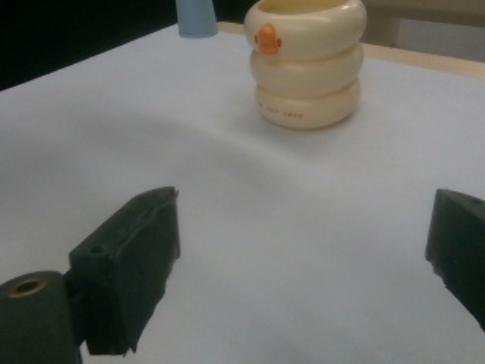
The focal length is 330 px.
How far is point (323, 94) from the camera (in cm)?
28.6
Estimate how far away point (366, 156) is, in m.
0.27
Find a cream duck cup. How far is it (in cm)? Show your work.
Pixel: (305, 61)
Edges: (250, 65), (361, 65)
Apparent span = 361 - 250 = 111 px
True span ≈ 9.7 cm
Distance from the camera = focal length · true span / apparent span = 330 · 9.7 / 111 = 28.8 cm
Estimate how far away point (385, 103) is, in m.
0.33
